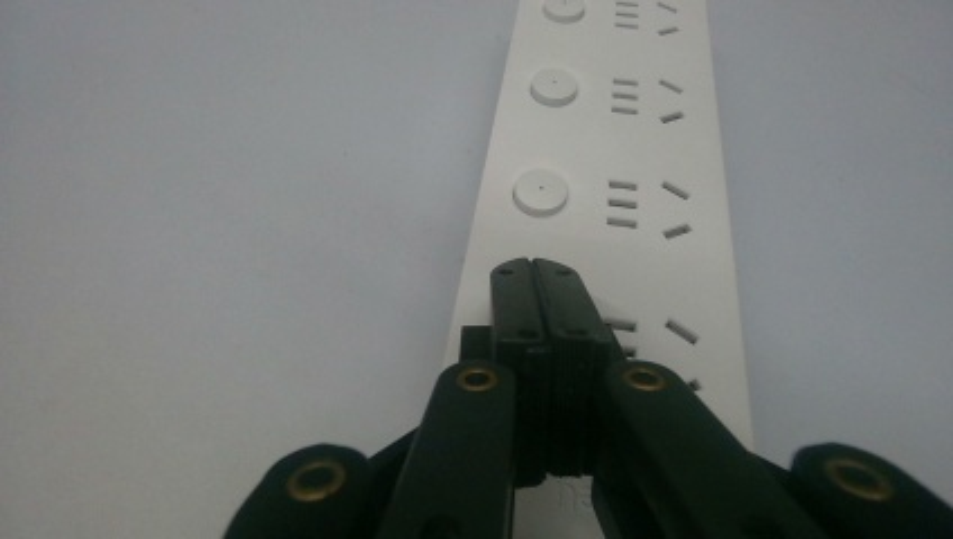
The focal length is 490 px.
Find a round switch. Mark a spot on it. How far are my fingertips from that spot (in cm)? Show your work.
Where the fingertips would meet: pixel (514, 297), depth ≈ 11.2 cm
Round switch: pixel (540, 192), depth ≈ 12.7 cm
Ahead = object depth − fingertip depth = 12.7 − 11.2 = 1.5 cm
Right of the fingertips ≈ 0.8 cm
Down from the fingertips ≈ -2.7 cm
Total distance = √(ahead² + right² + down²) = √(1.5² + 0.8² + (-2.7)²) = 3.2 cm
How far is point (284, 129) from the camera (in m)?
0.20
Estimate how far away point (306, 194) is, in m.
0.18
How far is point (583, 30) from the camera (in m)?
0.18
